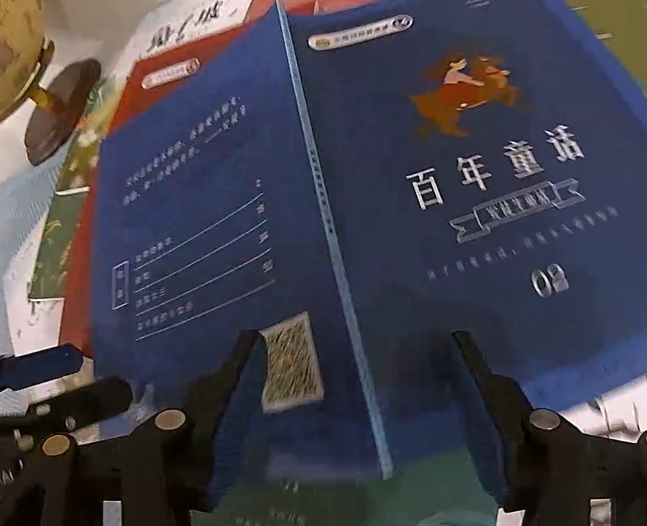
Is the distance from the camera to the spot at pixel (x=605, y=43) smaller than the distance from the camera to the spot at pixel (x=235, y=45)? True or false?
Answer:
true
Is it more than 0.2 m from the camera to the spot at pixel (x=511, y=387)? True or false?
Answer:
false
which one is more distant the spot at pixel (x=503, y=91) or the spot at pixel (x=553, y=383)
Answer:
the spot at pixel (x=503, y=91)
